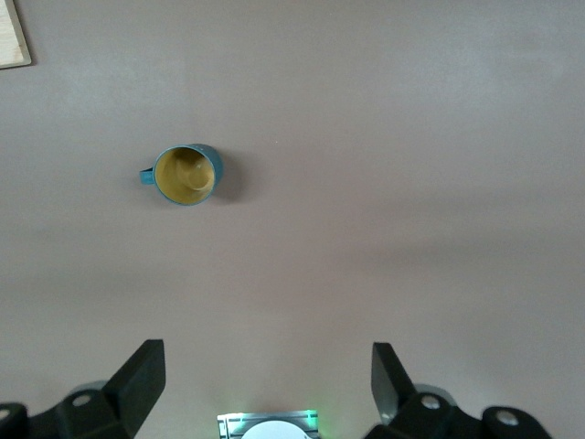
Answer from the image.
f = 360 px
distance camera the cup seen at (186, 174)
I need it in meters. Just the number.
0.56
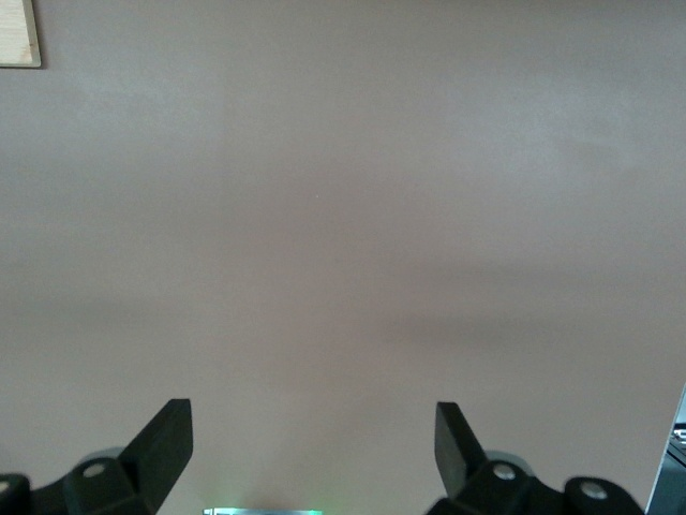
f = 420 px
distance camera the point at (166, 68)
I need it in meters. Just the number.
0.52
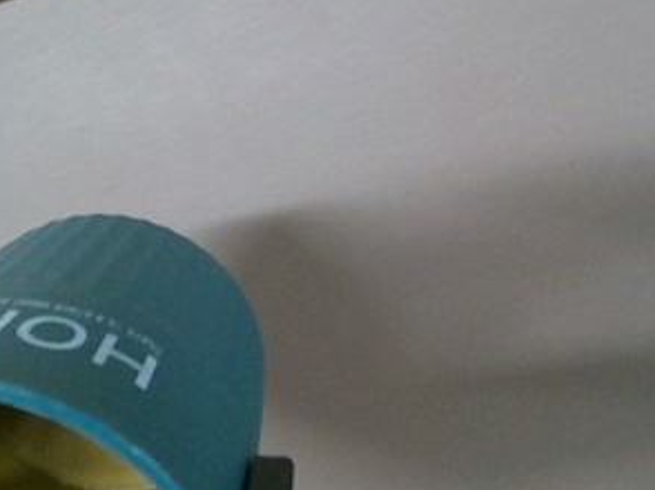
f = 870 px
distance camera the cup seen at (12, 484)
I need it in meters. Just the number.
0.21
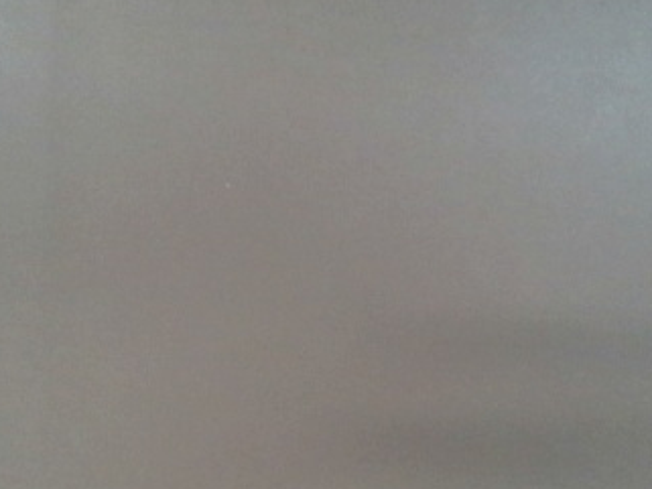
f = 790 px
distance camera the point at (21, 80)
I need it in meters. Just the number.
0.54
